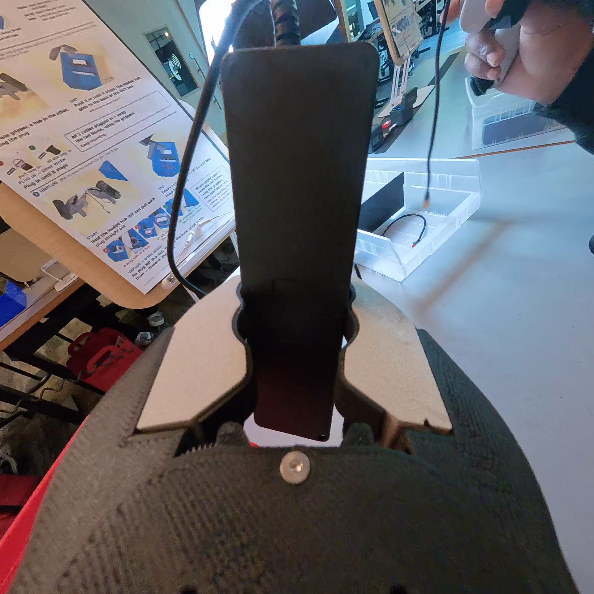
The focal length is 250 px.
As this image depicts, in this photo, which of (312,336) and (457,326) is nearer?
(312,336)

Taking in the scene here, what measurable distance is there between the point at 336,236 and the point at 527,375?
0.318 metres

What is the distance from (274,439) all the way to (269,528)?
0.329 m

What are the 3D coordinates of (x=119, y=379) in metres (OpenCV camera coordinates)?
(-0.051, 0.024, 0.071)

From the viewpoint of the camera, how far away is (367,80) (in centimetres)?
6.9

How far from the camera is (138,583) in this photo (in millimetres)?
37

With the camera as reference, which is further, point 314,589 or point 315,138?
point 315,138

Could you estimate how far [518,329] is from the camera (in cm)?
30.6

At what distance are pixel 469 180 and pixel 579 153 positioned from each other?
24.3 cm

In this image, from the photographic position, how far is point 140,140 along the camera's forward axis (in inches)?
15.96

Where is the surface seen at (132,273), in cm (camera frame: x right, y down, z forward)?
(-25.5, -3.7, 38.6)

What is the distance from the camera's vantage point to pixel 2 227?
1.083 m

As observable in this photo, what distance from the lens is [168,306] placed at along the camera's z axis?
2.114 m

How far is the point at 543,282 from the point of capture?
331mm

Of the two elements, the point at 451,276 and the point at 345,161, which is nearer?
the point at 345,161

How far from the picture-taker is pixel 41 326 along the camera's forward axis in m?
1.210

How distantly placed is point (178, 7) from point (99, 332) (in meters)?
5.303

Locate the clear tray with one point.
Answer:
(450,225)
